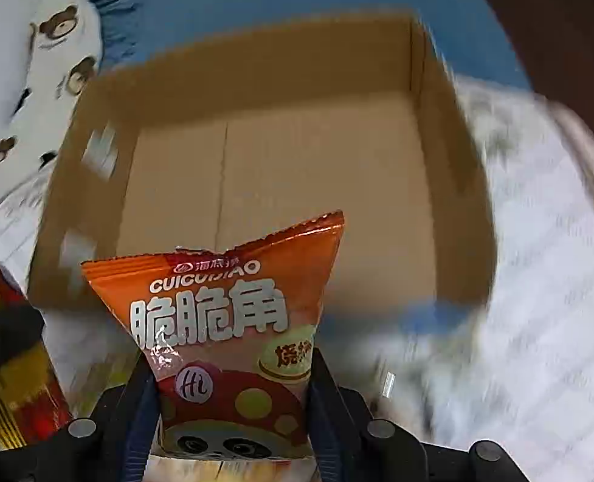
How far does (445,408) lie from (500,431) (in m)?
0.054

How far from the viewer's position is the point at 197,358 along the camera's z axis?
9.7 cm

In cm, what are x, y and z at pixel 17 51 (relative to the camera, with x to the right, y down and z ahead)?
(-97.6, -72.7, 96.6)

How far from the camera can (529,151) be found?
0.980 ft

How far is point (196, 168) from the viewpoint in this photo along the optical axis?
0.361 m

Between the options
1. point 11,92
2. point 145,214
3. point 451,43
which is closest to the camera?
point 145,214

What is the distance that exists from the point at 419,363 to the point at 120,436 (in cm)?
24.5

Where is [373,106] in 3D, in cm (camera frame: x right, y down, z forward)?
(7.8, -13.0, 34.9)

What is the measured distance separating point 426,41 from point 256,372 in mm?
308

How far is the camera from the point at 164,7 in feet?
3.351

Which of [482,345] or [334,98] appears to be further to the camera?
[334,98]

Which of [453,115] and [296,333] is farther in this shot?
[453,115]

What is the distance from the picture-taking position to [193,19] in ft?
3.140

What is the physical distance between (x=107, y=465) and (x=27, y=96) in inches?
52.46

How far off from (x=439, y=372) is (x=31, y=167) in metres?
1.073

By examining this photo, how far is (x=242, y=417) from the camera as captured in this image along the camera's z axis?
95 millimetres

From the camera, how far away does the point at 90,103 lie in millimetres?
312

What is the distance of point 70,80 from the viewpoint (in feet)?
3.162

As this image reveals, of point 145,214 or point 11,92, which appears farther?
point 11,92

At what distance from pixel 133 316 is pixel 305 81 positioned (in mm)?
305

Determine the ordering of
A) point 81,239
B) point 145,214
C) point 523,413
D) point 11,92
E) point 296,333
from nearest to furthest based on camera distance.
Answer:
point 296,333 → point 523,413 → point 81,239 → point 145,214 → point 11,92

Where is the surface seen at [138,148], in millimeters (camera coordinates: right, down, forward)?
(-171, -104, 379)

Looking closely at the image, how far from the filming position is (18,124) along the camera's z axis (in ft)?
2.999
